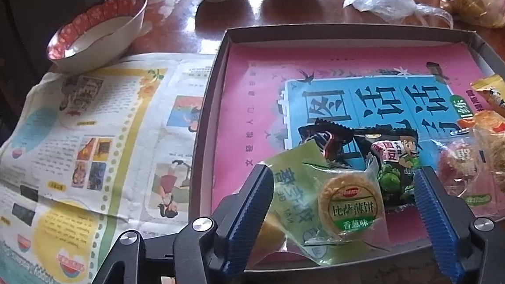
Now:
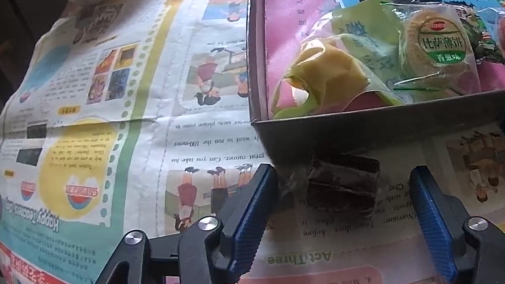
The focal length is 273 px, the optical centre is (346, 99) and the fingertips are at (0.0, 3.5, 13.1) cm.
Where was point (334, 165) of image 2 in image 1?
out of view
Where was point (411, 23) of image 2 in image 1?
[324, 190]
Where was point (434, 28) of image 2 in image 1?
[346, 194]
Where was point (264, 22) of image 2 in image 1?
[215, 148]
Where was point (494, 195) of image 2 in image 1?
out of view
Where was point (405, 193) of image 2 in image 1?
out of view
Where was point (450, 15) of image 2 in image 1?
[366, 179]
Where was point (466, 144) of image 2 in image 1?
[381, 277]
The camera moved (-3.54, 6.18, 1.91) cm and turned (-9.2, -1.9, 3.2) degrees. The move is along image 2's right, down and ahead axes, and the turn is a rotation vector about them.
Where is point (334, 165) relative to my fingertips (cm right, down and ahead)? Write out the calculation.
In image 1: out of view, so can't triangulate
Depth by eye ≈ 10.6 cm
Right of the camera = (x - centre x) * depth / focal length = (334 - 346) * 10.6 / 273 = -0.5 cm
Down from the camera = (y - centre y) * depth / focal length = (165 - 99) * 10.6 / 273 = 2.6 cm
From the fingertips = (right, down, depth) - fingertips = (-0.5, 2.6, 10.6) - (0.0, 3.5, 13.1) = (-0.5, -0.9, -2.5) cm
Would the fingertips close on that exact spot? maybe
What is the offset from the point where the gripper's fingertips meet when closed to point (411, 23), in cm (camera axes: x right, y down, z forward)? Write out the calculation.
In image 1: (324, 190)
Lens distortion: small
Without the rotation = (324, 190) rotated by (9.2, 1.9, -3.2) degrees = (337, 144)
Parallax in y = 144 - 23 = 121 px
Pixels from centre = 144 - 99 = 45 px
Depth = (focal length * move down - pixels from centre * move ahead) / parallax = (273 * 6.18 - 45 * 1.91) / 121 = (1687.14 - 85.95) / 121 = 1601.19 / 121 = 13.2 cm
Right of the camera ≈ 3.3 cm
Down from the camera ≈ -3.9 cm
From the fingertips = (right, down, depth) - fingertips = (3.3, -3.9, 13.2) - (0.0, 3.5, 13.1) = (3.3, -7.4, 0.1) cm
Would the fingertips close on that exact spot? no
